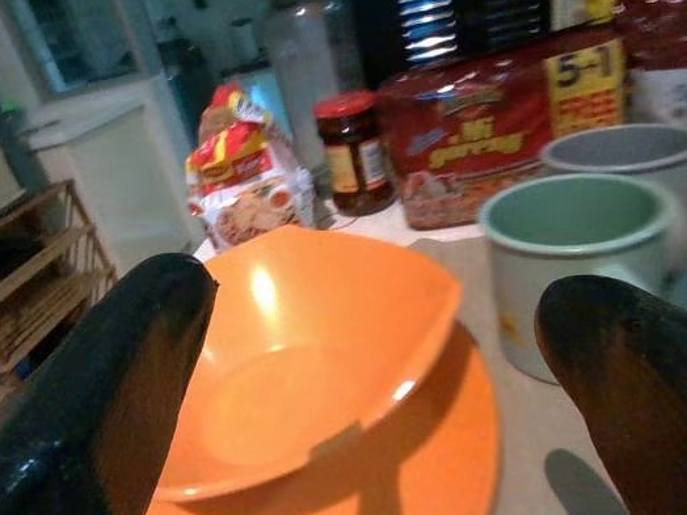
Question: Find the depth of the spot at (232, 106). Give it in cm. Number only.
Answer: 42.3

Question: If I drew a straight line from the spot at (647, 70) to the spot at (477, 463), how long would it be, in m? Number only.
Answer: 0.288

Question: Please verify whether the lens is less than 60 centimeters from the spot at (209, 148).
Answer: yes

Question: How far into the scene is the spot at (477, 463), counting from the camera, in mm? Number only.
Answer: 215

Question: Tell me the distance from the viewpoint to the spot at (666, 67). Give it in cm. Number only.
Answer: 34.4

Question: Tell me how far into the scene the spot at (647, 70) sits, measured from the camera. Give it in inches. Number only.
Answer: 13.9

